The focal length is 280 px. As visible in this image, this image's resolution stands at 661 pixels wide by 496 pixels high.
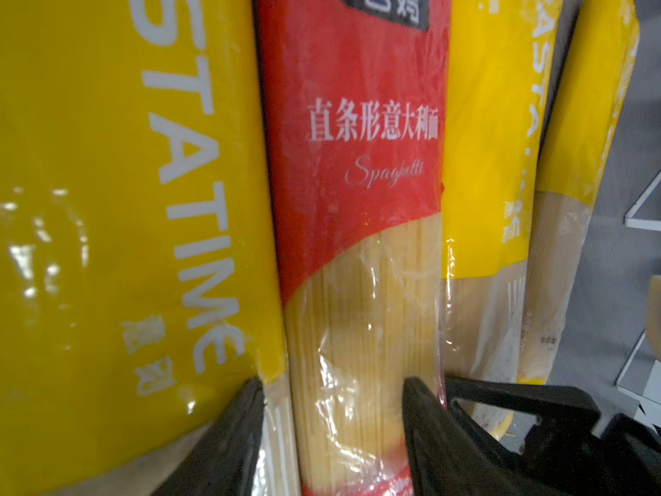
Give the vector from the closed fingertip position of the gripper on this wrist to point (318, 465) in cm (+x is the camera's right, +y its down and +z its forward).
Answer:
(-0.5, 3.9, 2.5)

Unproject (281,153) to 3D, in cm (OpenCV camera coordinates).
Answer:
(-1.7, -3.0, 9.3)

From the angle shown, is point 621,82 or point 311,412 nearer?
point 311,412

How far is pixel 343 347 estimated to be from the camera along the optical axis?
4.42 inches

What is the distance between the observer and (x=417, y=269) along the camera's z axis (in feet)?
0.404

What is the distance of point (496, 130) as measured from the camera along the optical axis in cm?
13.9

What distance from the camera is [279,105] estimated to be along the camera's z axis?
0.089 metres

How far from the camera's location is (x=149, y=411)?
79 millimetres

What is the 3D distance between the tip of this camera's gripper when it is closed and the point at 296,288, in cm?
3.6

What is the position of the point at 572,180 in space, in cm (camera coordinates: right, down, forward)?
(17.6, -4.6, 19.9)

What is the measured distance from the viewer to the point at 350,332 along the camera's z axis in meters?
0.112

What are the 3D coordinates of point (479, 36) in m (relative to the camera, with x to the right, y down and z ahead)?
(0.069, -0.092, 0.125)

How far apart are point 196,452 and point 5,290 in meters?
0.053

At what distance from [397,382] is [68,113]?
0.459 ft

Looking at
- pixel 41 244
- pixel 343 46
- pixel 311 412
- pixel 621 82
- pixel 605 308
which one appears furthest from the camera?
pixel 605 308

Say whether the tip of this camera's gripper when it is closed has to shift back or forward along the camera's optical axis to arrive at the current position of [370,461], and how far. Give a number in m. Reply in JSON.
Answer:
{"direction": "forward", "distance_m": 0.032}

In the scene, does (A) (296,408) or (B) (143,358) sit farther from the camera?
(A) (296,408)

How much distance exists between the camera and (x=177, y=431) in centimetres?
8.4

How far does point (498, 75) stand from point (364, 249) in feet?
0.359

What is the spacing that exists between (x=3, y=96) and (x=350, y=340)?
11.2 cm

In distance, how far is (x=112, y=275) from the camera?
6.8 cm

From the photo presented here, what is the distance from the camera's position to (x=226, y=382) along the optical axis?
3.53 inches

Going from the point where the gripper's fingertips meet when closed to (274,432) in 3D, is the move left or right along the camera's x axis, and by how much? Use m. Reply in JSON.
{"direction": "left", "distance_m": 0.020}

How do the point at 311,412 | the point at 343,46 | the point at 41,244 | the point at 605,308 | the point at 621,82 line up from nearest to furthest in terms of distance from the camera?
1. the point at 41,244
2. the point at 343,46
3. the point at 311,412
4. the point at 621,82
5. the point at 605,308

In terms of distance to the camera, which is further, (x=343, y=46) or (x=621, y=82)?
(x=621, y=82)

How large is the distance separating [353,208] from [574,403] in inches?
5.91

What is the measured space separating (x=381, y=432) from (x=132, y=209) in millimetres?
127
